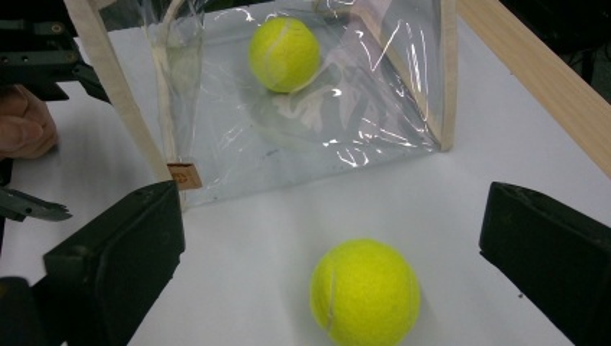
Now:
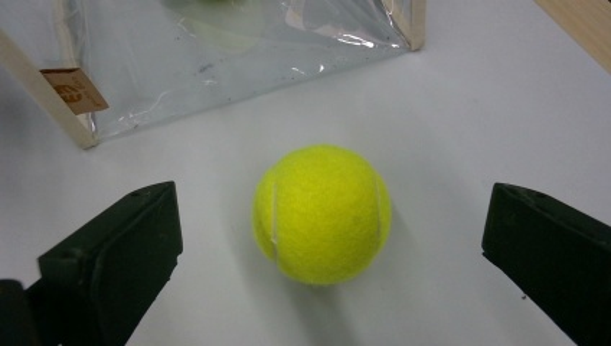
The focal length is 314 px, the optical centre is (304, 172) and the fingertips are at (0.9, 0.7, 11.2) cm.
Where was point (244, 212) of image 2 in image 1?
[299, 281]
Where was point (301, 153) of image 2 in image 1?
[354, 248]
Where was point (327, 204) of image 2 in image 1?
[373, 294]
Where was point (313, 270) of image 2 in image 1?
[358, 342]
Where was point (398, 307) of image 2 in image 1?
out of view
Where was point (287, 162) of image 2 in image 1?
[343, 254]
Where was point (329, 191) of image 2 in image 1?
[375, 283]
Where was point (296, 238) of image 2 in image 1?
[347, 317]
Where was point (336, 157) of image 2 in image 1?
[381, 255]
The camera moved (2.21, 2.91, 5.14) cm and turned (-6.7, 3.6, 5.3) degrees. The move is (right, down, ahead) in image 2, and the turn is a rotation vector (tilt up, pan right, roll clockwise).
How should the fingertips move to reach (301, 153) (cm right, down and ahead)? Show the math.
Match in image 1: (354, 248)
Lens distortion: small
With the camera's turn undone = (354, 248) rotated by (6.7, -3.6, -5.3) degrees = (338, 206)
Parallax in y = 206 − 153 = 53 px
Pixels from centre = 206 − 172 = 34 px
Depth = (focal length × move down − pixels from centre × move ahead) ÷ parallax = (314 × 2.91 − 34 × 5.14) ÷ 53 = (913.74 − 174.76) ÷ 53 = 738.98 ÷ 53 = 13.9 cm
Right of the camera = (x − centre x) × depth ÷ focal length = (301 − 304) × 13.9 ÷ 314 = -0.1 cm
Down from the camera = (y − centre y) × depth ÷ focal length = (153 − 172) × 13.9 ÷ 314 = -0.8 cm
Offset = (right, down, depth) − fingertips = (-0.1, -0.8, 13.9) − (0.9, 0.7, 11.2) = (-1.0, -1.5, 2.7) cm
If I closed now, would that point be between the fingertips? no
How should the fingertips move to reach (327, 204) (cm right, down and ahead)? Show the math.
Match in image 1: (373, 294)
Lens distortion: small
With the camera's turn undone = (373, 294) rotated by (6.7, -3.6, -5.3) degrees = (359, 247)
Parallax in y = 247 − 204 = 43 px
Pixels from centre = 247 − 172 = 75 px
Depth = (focal length × move down − pixels from centre × move ahead) ÷ parallax = (314 × 2.91 − 75 × 5.14) ÷ 43 = (913.74 − 385.5) ÷ 43 = 528.24 ÷ 43 = 12.3 cm
Right of the camera = (x − centre x) × depth ÷ focal length = (327 − 304) × 12.3 ÷ 314 = 0.9 cm
Down from the camera = (y − centre y) × depth ÷ focal length = (204 − 172) × 12.3 ÷ 314 = 1.3 cm
Offset = (right, down, depth) − fingertips = (0.9, 1.3, 12.3) − (0.9, 0.7, 11.2) = (0.0, 0.6, 1.1) cm
If I closed now, would that point be between the fingertips? maybe
